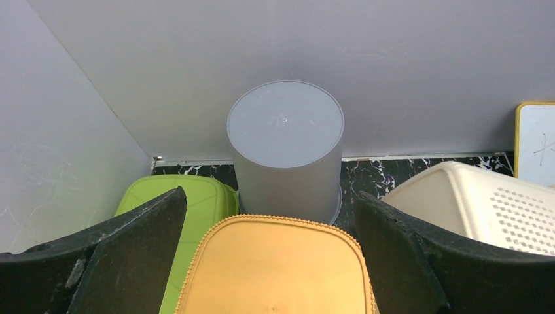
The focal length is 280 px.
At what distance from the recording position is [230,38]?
50.5 cm

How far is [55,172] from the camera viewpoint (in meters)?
0.487

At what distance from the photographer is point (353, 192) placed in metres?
0.680

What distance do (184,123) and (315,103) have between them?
1.127 ft

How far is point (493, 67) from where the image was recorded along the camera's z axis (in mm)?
535

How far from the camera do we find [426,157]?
0.718 m

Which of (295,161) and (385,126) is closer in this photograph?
(295,161)

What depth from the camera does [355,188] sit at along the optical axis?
0.692m

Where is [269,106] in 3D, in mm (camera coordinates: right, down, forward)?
(-4, -91, 487)

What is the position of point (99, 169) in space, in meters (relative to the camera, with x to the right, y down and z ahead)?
(-0.365, 0.020, 0.591)

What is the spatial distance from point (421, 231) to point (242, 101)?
1.452ft

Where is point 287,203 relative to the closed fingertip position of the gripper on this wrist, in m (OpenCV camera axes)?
(0.029, 0.058, 0.348)

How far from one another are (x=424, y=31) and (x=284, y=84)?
25.8 centimetres

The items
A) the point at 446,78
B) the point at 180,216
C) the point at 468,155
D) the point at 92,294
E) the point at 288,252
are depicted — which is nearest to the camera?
the point at 92,294

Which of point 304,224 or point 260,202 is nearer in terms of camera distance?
point 304,224

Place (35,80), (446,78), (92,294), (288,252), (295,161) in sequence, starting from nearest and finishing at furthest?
(92,294)
(288,252)
(295,161)
(35,80)
(446,78)

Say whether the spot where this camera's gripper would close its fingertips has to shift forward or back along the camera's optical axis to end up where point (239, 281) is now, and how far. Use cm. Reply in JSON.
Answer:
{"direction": "forward", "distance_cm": 15.6}

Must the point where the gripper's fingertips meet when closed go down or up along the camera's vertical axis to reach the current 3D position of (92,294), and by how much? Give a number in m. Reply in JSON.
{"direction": "down", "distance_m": 0.017}

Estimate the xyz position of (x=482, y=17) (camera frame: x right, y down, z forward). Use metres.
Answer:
(0.350, -0.236, 0.465)

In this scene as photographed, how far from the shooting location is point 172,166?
0.776 metres

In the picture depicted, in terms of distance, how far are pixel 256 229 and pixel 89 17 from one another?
1.504ft

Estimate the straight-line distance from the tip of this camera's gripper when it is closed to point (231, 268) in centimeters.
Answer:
19.8

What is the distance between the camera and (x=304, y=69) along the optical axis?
551mm

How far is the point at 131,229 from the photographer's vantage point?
0.093 metres

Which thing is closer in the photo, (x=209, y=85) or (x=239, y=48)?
(x=239, y=48)

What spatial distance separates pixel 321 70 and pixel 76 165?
50.2cm

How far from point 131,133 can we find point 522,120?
0.903m
